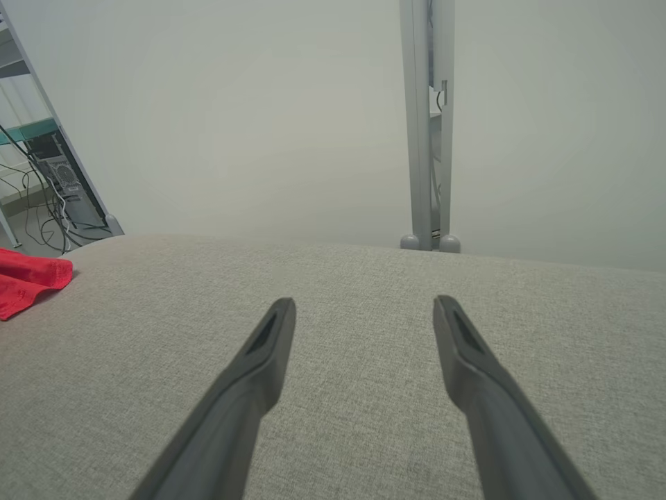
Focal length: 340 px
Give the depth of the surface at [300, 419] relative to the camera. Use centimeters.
The depth is 20 centimeters.
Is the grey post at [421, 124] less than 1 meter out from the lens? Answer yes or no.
Yes
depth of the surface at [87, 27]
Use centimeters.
Depth: 78 centimeters.
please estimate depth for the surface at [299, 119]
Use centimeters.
About 66 centimeters.
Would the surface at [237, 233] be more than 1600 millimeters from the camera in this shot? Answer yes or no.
No
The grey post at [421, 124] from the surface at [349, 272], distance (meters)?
Somewhere around 0.34 meters.
